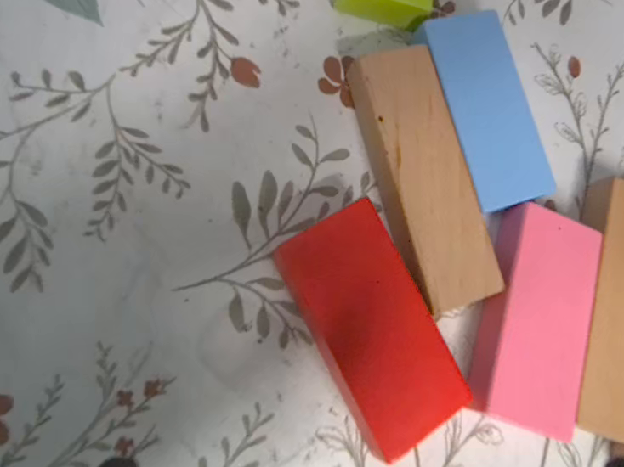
Which side of the light blue block at [506, 157] would you tap to send it toward the middle of the picture, right or left?
A: left
B: right
B
If you were moving the light blue block at [506, 157] instead, would you move it left or right, as the camera sees it, to put it dead centre?
A: right
B: left
B
Someone behind the camera has a finger on the pink block at [534, 320]. Should I tell them to slide it right or left to reach the red block at [359, 299]?
A: left
B: right
A
To slide the pink block at [534, 320] until it touches the red block at [359, 299], which way, right or left, must the pink block at [534, 320] be pushed as seen in the image?
A: right
B: left
B
If pixel rows were numbered from the bottom of the photo upward, which of the pink block at [534, 320] or the light blue block at [506, 157] would sit on a lower-numbered row?
A: the light blue block
B: the pink block
B
